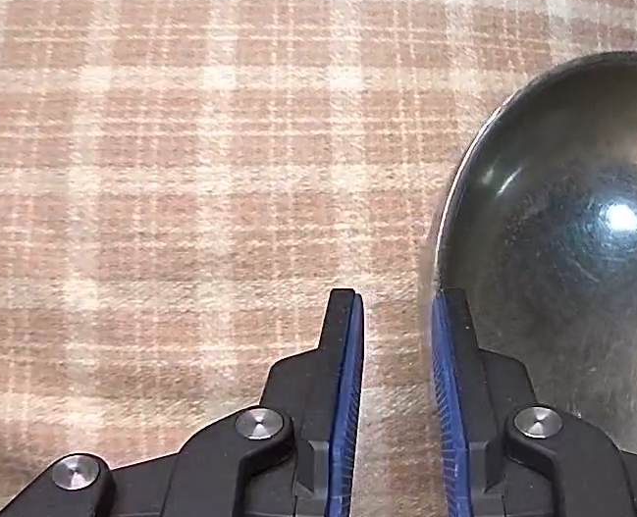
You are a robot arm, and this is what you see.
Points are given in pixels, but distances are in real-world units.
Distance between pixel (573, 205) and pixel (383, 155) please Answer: 0.075 meters
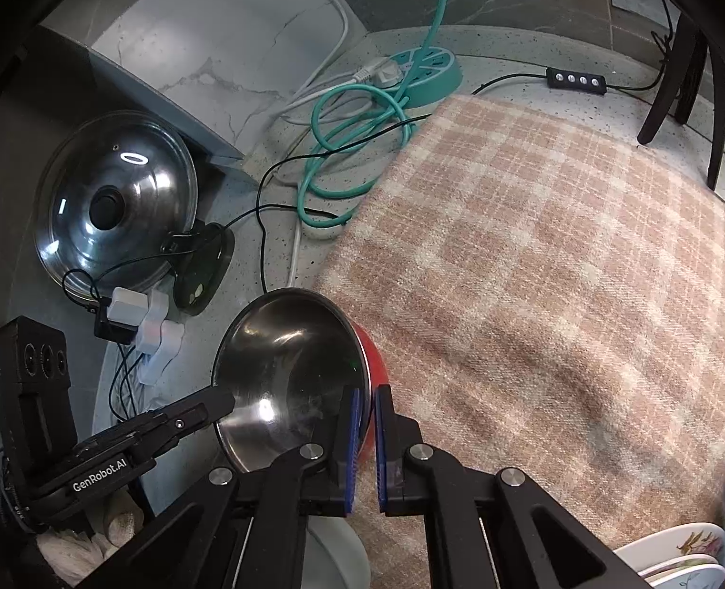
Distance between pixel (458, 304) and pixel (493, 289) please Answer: 0.022 meters
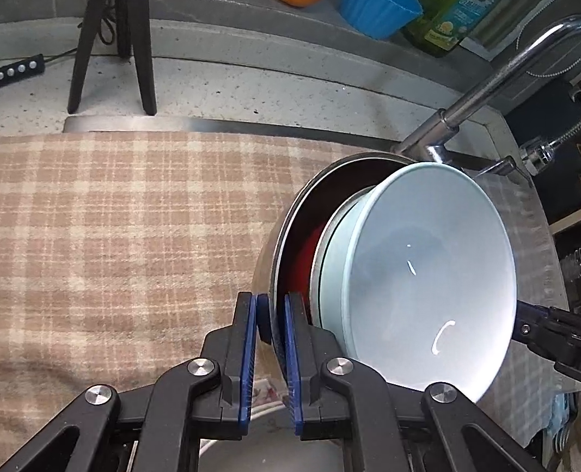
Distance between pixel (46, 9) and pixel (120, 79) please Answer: 0.130 meters
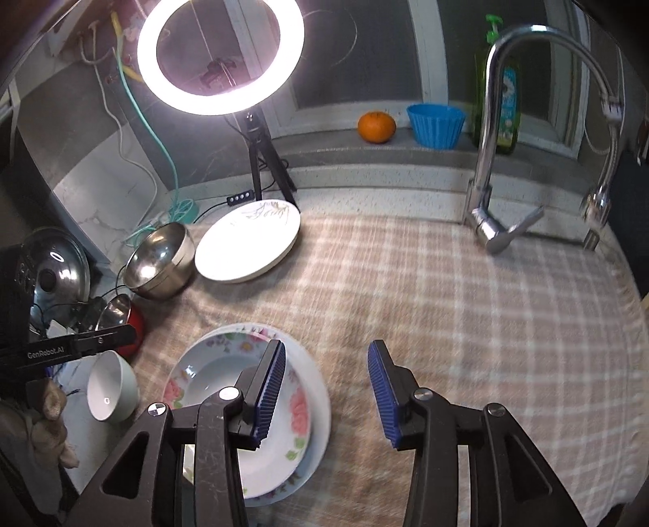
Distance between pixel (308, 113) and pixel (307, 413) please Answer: 0.597 meters
